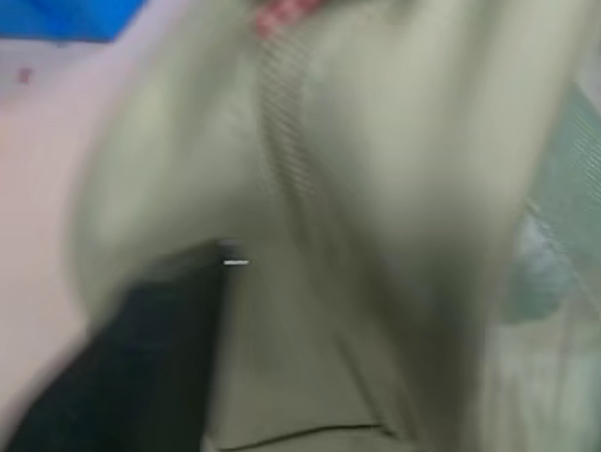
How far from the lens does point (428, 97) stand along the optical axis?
0.308 feet

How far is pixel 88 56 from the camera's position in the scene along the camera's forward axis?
43.9 cm

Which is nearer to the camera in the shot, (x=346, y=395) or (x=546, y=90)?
(x=546, y=90)

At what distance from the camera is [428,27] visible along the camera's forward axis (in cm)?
9.8

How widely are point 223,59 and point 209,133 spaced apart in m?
0.012

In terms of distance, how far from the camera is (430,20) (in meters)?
0.098

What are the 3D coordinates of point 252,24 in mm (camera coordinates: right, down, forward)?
(-7, -31, 110)

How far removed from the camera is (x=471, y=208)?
0.290 ft

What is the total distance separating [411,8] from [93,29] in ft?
1.204

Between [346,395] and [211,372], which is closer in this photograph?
[211,372]

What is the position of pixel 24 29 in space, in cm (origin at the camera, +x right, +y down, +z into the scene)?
(-17.3, -12.4, 45.8)

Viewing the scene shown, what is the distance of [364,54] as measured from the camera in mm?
98

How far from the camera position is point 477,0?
0.318 feet

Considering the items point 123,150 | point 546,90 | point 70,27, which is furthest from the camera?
point 70,27

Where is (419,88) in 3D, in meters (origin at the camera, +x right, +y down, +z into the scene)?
(0.016, -0.019, 0.095)

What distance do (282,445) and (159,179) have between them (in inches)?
2.81

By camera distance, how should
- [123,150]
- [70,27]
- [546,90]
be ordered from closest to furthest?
[546,90] < [123,150] < [70,27]

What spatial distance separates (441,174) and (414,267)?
0.013 metres

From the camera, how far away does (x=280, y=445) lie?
15.7cm

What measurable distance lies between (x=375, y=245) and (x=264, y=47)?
3.5cm

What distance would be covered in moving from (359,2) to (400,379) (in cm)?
5.8

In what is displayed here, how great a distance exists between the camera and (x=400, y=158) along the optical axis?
0.302 feet

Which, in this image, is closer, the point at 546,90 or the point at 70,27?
the point at 546,90
